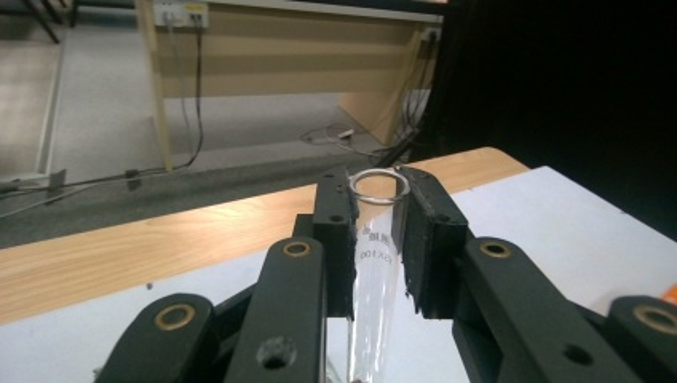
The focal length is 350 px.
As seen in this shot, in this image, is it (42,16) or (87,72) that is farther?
(42,16)

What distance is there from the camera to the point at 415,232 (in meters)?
0.088

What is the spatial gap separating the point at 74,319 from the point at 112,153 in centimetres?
157.7

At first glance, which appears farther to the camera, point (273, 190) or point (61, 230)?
point (273, 190)

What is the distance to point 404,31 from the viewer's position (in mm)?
1654

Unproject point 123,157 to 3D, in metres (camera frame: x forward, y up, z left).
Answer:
(1.551, 0.155, 0.966)

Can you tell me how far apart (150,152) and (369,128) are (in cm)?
118.4

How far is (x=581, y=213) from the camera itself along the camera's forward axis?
475 millimetres

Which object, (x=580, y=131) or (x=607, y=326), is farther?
(x=580, y=131)

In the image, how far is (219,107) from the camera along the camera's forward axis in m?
2.089

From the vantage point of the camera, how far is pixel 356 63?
1.646 metres

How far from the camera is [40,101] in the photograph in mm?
1822

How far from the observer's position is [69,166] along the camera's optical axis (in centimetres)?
143.8

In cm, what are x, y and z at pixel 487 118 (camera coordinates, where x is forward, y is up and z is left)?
(140.4, 29.6, -60.7)

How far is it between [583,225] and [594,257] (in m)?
0.063

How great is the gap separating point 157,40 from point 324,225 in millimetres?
1394

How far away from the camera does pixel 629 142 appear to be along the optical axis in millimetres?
977
